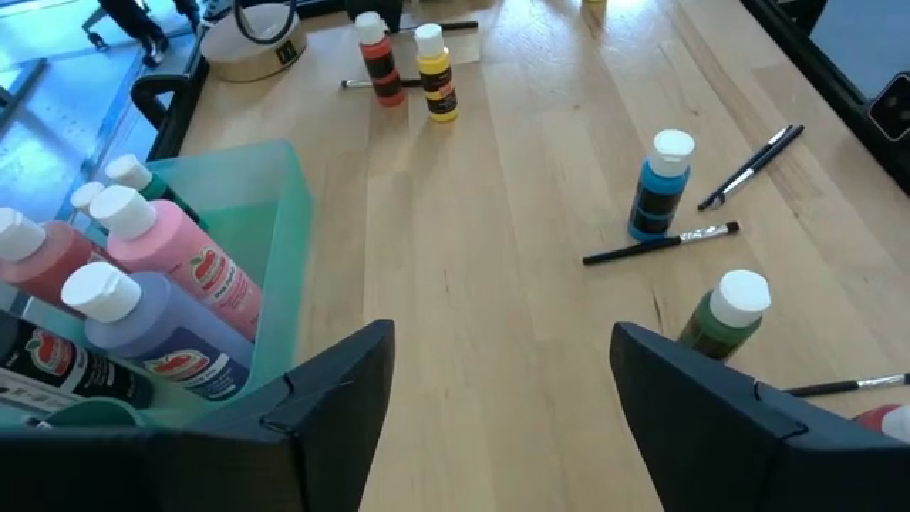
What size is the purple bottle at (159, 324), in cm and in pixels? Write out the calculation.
Physical span: about 12.4 cm
Edge pixels: (67, 281), (250, 368)
Span in the image = sqrt((250 - 67)^2 + (368 - 281)^2) = 203 px
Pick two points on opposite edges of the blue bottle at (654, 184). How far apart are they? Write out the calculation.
Physical span: about 3.2 cm
Edge pixels: (639, 179), (681, 193)
Span in the image = sqrt((681 - 639)^2 + (193 - 179)^2) = 44 px
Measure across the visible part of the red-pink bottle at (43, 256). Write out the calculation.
Physical span: about 4.9 cm
Edge pixels: (27, 291), (60, 222)
Span in the image = sqrt((60 - 27)^2 + (291 - 222)^2) = 76 px
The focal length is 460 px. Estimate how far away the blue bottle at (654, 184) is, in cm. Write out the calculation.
Depth = focal length * physical span / span in the image = 460 * 3.2 / 44 = 33.5 cm
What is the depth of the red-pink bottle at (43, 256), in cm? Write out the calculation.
Depth = focal length * physical span / span in the image = 460 * 4.9 / 76 = 29.7 cm
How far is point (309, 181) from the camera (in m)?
0.496
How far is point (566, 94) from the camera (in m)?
0.513
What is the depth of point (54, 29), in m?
2.718
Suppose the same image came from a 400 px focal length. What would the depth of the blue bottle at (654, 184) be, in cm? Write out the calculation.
Depth = focal length * physical span / span in the image = 400 * 3.2 / 44 = 29.1 cm
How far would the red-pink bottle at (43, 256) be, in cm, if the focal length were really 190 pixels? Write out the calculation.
Depth = focal length * physical span / span in the image = 190 * 4.9 / 76 = 12.3 cm
